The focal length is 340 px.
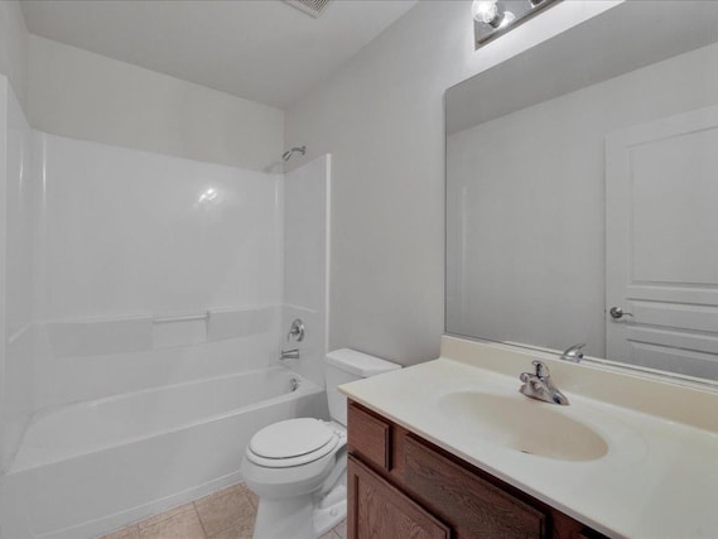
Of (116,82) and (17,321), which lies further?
(116,82)

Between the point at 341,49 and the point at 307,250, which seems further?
the point at 307,250

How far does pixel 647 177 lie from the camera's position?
925 mm

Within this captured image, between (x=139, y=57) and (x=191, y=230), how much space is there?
1.05 metres

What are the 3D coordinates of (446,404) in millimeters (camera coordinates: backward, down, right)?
(-1051, 415, 270)

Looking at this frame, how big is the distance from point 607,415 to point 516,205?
72cm

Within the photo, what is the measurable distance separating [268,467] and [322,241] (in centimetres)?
130

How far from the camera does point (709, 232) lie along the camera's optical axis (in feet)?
2.73

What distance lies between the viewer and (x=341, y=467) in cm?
164

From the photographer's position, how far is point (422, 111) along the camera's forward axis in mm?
1552

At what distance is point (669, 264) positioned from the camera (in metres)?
0.90

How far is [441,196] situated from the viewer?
1.47m

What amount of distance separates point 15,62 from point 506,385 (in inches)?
99.0

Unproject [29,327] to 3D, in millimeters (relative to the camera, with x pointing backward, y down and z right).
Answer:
(-1850, 302, -1712)

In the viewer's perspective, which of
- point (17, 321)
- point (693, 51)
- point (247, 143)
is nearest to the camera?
point (693, 51)

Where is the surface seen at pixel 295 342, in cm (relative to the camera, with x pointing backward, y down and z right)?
(-253, 53, -46)

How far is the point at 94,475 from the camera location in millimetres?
1582

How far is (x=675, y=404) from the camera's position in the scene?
0.84 m

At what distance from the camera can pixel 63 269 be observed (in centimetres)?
201

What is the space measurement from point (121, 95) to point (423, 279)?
7.09 feet

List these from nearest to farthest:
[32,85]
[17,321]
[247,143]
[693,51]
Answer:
[693,51] < [17,321] < [32,85] < [247,143]

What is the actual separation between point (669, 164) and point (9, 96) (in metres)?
2.36

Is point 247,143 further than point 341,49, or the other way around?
point 247,143
